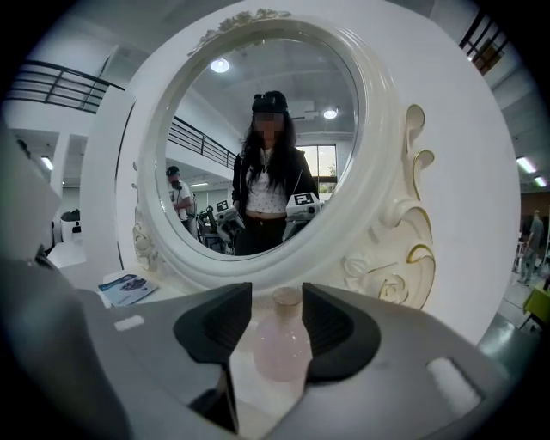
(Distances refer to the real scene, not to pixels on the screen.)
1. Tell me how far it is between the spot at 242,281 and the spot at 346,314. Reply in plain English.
Close to 13.4 cm.
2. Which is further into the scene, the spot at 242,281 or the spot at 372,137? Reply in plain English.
It's the spot at 242,281.
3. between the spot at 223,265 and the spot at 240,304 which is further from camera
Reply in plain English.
The spot at 223,265 is the farther one.
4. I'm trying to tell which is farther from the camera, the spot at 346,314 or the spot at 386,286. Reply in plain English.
The spot at 386,286 is more distant.
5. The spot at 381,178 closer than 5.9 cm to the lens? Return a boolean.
false
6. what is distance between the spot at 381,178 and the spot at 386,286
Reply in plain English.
Roughly 11.8 cm.
